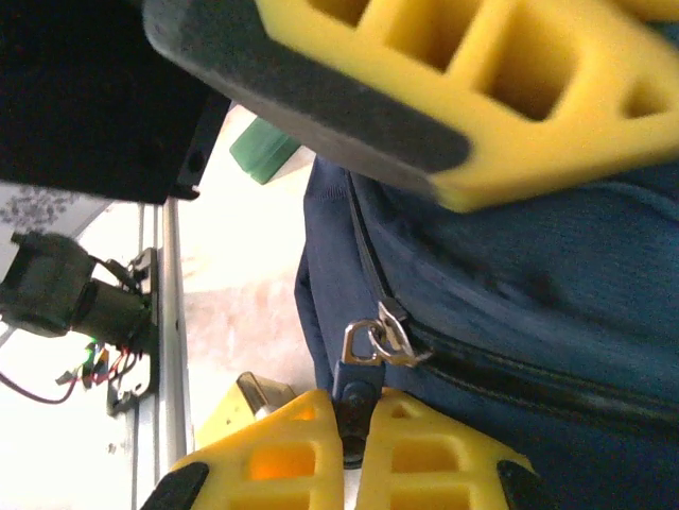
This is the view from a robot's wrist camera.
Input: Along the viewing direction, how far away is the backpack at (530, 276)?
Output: 0.071 meters
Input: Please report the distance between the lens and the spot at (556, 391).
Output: 0.070 meters
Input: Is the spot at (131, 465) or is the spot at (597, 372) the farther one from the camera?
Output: The spot at (131, 465)
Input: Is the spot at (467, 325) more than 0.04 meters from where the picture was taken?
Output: Yep
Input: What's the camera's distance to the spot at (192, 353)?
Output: 0.393 meters
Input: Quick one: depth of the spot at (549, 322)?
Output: 0.068 meters
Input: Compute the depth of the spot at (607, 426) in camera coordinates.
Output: 0.066 meters
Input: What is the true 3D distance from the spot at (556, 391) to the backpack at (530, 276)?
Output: 0.020 meters
